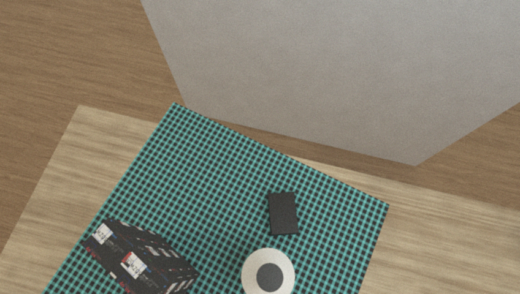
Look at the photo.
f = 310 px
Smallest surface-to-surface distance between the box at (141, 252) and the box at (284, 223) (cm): 12
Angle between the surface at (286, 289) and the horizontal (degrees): 58
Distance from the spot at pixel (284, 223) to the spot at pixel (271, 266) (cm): 15
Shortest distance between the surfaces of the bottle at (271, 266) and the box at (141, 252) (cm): 7
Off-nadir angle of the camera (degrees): 21
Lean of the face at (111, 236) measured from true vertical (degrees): 90
